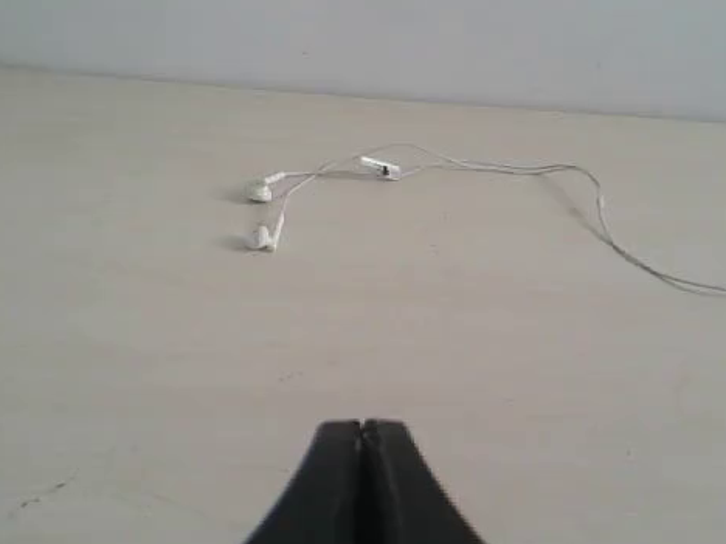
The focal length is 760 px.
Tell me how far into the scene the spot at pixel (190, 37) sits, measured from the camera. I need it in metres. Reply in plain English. 0.619 meters, roughly.
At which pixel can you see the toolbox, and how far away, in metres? This photo doesn't show any toolbox.
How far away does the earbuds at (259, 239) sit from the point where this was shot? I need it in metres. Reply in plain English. I'd estimate 0.472 meters.
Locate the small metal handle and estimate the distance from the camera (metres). I can't spot any small metal handle.
